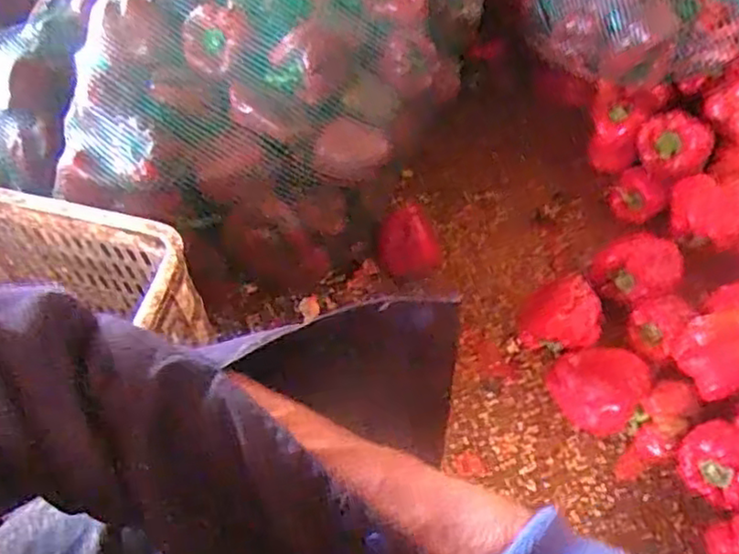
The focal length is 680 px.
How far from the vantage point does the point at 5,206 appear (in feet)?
2.38

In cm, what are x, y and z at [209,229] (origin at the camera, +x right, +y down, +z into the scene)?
(-19.0, -5.7, 80.8)

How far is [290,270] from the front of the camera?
867 mm

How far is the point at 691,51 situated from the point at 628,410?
538 mm

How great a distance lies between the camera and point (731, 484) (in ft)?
2.40

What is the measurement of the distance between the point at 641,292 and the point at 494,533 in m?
0.71

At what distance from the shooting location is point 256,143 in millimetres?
802

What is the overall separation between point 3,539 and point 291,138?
1.756 feet

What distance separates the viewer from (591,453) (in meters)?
0.85

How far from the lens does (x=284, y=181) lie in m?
0.81

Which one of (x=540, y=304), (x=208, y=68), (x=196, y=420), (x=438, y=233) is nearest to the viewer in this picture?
(x=196, y=420)

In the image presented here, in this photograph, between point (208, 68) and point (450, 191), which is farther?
point (450, 191)

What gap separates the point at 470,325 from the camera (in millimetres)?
958

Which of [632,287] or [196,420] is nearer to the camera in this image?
[196,420]

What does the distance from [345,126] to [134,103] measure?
244mm

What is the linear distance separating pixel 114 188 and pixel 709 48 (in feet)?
2.72

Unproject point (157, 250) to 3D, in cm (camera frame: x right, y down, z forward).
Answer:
(-22.8, -2.9, 72.9)

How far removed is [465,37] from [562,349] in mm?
479

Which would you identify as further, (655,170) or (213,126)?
(655,170)

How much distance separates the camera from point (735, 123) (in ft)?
3.18

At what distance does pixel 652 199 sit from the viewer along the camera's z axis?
1.02 m

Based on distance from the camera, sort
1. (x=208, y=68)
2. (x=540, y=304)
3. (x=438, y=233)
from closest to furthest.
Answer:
(x=208, y=68) → (x=540, y=304) → (x=438, y=233)

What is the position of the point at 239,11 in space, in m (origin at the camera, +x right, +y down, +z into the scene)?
(-0.153, -0.312, 0.800)
